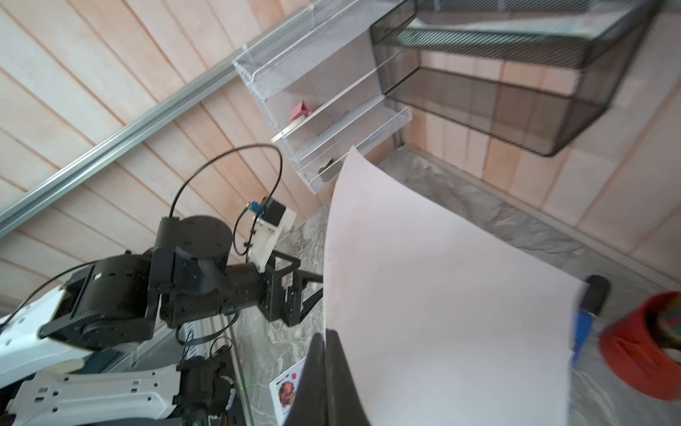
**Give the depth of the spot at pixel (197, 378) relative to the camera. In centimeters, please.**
Roughly 43.3cm from the viewpoint.

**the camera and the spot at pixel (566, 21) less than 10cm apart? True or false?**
false

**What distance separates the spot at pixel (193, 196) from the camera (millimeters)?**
I'd estimate 600mm.

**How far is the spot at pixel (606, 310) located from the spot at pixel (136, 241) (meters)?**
It's about 0.951m.

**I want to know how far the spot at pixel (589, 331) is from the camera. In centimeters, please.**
It's 34.7cm away.

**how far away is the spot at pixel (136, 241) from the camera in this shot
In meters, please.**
0.591m, roughly.

